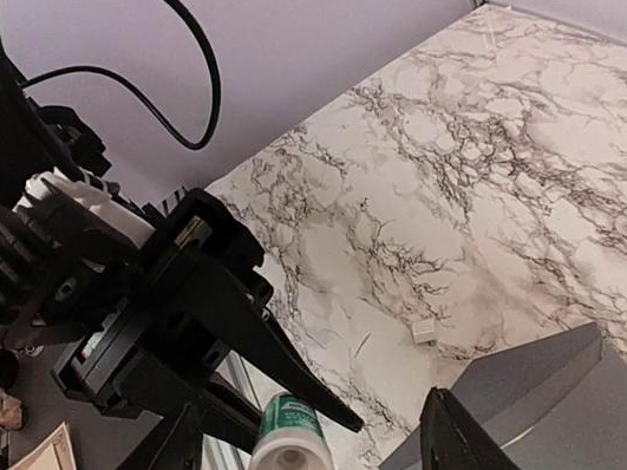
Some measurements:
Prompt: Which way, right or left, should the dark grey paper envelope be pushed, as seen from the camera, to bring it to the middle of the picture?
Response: left

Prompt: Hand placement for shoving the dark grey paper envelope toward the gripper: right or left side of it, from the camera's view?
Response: right

